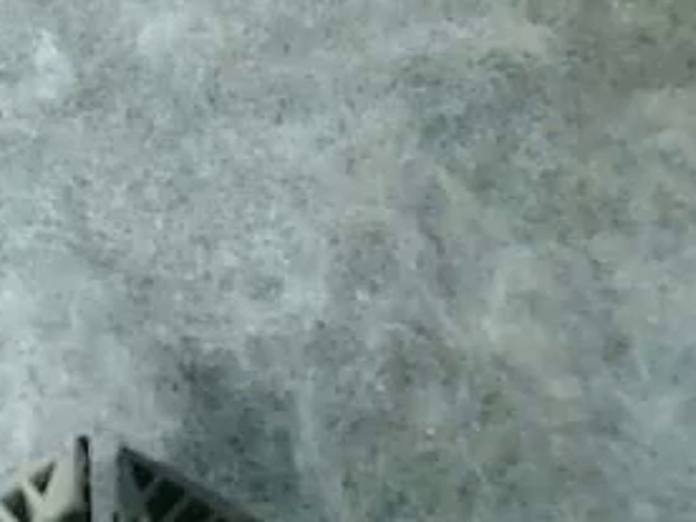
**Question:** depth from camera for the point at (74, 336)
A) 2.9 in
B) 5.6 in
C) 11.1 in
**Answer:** B) 5.6 in

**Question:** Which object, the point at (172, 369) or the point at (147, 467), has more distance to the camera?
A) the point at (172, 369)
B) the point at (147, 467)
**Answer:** A) the point at (172, 369)

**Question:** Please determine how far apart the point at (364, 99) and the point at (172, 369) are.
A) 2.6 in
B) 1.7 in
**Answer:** B) 1.7 in

